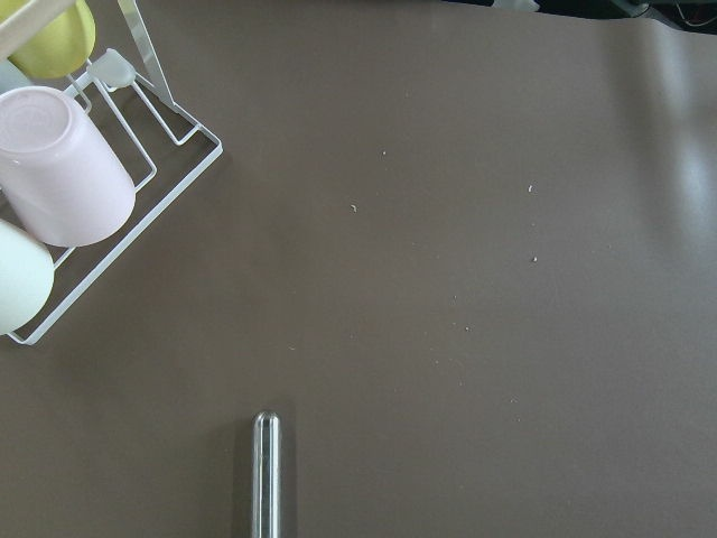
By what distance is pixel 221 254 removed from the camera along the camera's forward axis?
44.9 cm

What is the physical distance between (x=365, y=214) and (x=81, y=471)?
1.016 feet

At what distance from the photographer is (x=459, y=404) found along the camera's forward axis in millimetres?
453

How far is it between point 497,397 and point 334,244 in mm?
198

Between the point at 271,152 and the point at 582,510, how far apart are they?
1.369 feet

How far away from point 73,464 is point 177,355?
0.357 feet

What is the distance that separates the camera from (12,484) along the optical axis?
0.386m

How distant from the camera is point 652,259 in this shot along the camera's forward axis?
515 millimetres

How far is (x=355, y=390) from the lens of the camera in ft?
1.449

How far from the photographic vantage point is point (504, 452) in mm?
450

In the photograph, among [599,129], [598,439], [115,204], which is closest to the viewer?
[115,204]

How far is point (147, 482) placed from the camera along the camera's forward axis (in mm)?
401

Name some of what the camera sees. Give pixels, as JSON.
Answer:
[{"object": "wire rack", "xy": [214, 141]}]

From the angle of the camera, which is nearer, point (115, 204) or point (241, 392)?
point (115, 204)

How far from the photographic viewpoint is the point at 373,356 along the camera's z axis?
45.0 centimetres

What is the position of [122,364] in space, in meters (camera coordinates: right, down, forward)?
(-0.189, 0.074, 0.417)

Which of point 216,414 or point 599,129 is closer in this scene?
point 216,414

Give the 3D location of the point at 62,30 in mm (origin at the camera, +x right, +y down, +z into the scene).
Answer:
(-199, -162, 347)
